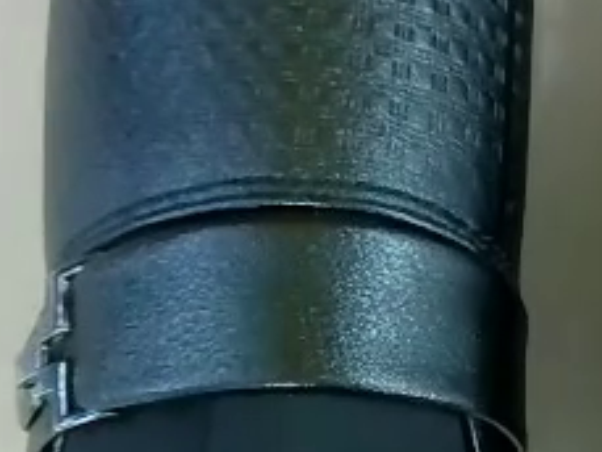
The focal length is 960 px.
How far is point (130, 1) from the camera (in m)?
0.131
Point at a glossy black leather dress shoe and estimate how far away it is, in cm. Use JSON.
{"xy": [274, 356], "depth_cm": 11.1}
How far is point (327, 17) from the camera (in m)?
0.123
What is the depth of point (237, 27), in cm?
12.3
